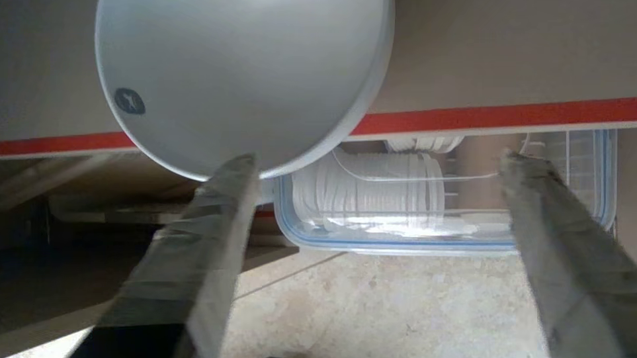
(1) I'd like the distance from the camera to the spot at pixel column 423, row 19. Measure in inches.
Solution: The depth is 7.8 inches.
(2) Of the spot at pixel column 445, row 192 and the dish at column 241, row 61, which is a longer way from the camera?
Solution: That would be the spot at pixel column 445, row 192.
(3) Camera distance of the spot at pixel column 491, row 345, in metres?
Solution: Depth: 0.623 metres.
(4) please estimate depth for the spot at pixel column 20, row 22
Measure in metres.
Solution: It's roughly 0.282 metres from the lens.
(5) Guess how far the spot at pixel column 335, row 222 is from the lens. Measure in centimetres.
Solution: Estimated at 41.0 centimetres.
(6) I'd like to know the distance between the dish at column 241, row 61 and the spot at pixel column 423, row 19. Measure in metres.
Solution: About 0.087 metres, straight-line.
